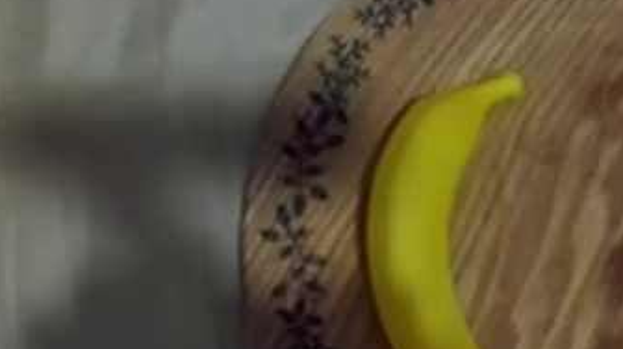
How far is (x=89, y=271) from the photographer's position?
1.147ft

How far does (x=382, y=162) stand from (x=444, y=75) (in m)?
0.056

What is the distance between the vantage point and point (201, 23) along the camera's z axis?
35.9cm

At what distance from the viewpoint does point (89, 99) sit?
359 mm

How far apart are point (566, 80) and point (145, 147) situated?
0.213 meters

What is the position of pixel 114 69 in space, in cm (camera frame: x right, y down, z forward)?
(-10.3, -5.4, 35.9)

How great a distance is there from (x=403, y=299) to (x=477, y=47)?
12.9cm

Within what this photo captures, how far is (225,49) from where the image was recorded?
35.6 centimetres

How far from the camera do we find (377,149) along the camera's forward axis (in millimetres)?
339

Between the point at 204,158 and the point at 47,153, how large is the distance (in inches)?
3.42

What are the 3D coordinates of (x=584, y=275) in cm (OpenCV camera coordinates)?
(13.3, 4.9, 32.9)

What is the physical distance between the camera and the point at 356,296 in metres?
0.333

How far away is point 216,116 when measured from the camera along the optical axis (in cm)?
35.3

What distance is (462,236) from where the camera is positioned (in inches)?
13.14

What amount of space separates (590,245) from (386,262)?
105 mm

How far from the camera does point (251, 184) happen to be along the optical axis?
34.1cm

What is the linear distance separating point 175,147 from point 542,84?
0.605ft

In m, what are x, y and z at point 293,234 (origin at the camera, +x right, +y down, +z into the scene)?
(-0.008, 0.028, 0.337)
